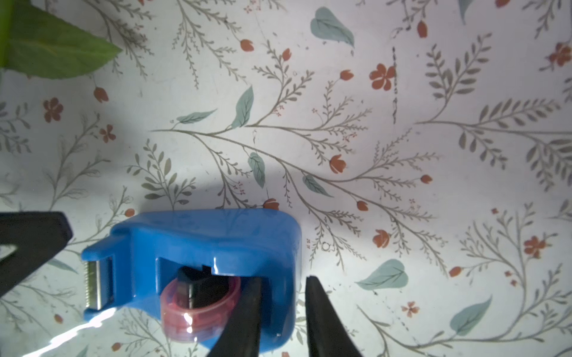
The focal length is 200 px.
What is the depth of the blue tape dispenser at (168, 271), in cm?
10.2
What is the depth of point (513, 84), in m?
0.13
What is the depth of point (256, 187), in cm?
14.0
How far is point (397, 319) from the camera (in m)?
0.14
